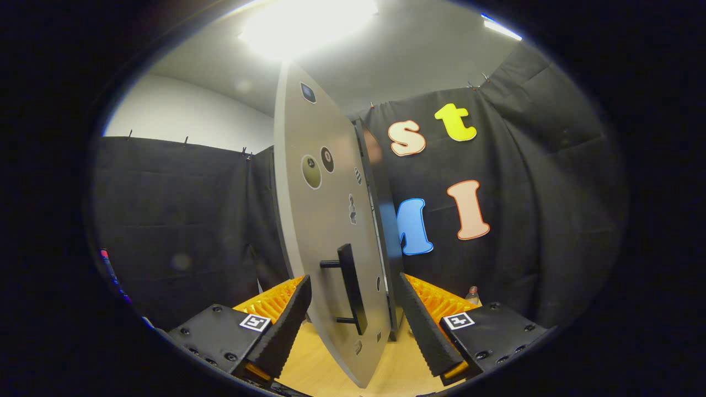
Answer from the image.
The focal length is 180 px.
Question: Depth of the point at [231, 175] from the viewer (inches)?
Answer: 44.5 inches.

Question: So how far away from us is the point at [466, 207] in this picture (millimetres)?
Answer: Around 676 millimetres.

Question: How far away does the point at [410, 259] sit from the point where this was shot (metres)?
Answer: Around 0.750 metres.

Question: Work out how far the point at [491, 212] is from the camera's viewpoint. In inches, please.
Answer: Around 24.6 inches.

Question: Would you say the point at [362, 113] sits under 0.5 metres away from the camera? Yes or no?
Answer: No.

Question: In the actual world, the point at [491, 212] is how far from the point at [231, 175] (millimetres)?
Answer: ~1656 millimetres

